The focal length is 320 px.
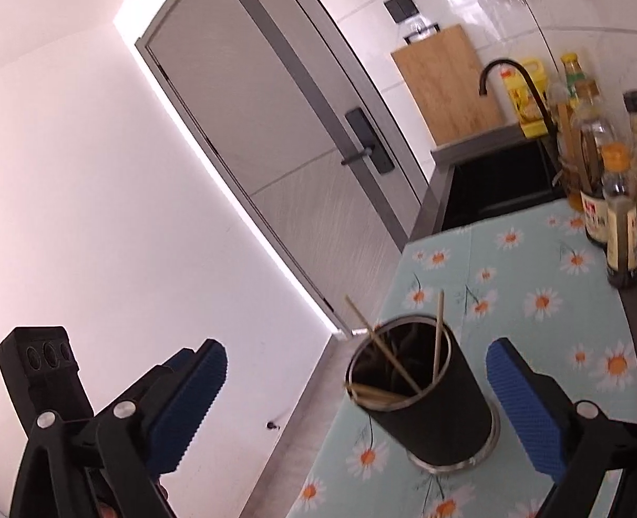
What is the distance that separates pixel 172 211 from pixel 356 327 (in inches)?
48.99

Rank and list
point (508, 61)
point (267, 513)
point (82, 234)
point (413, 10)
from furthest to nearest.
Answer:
1. point (267, 513)
2. point (82, 234)
3. point (413, 10)
4. point (508, 61)

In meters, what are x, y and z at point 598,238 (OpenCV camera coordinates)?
(0.423, -0.030, 0.354)

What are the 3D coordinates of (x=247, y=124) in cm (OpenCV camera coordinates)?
(-32.7, -59.5, 133.4)

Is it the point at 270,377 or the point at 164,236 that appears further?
the point at 270,377

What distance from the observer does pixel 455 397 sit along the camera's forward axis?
23.4 cm

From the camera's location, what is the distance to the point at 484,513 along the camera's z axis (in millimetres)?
216

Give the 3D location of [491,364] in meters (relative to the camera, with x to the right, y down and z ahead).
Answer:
(0.062, 0.039, 0.101)

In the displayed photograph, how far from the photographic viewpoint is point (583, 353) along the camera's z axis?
27.6 centimetres

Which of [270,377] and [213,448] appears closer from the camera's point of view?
[213,448]

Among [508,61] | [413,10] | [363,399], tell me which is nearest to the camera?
[363,399]

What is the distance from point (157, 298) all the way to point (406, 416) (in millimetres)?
1315

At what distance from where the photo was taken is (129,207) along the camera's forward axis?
124.5cm

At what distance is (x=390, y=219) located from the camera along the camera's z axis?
4.393 feet

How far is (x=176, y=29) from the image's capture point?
1119mm

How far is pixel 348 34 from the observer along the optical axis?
0.895 m

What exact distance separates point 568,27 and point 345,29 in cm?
72.8

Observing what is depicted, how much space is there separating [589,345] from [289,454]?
161.4cm

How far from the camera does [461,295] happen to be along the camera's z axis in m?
0.497

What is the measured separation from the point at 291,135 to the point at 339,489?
4.113ft

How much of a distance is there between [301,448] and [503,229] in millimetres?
1484

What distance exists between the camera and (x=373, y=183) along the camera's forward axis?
1.259 meters

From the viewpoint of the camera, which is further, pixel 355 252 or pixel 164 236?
pixel 355 252
